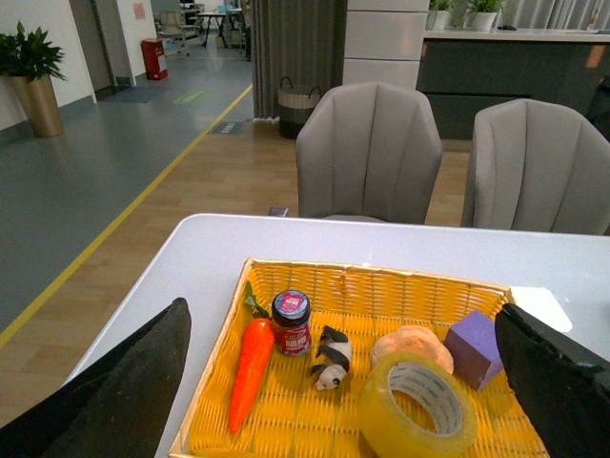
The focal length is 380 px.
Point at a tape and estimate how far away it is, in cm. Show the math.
Position in the image: (381, 432)
Edges: (357, 404), (475, 404)
Apparent size = 475 − 357 = 118 px
Real size ≈ 11.9 cm
Depth = focal length × real size ÷ apparent size = 380 × 11.9 ÷ 118 = 38.3 cm
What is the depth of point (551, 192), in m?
0.99
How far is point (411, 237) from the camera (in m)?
0.79
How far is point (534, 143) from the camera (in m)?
0.97
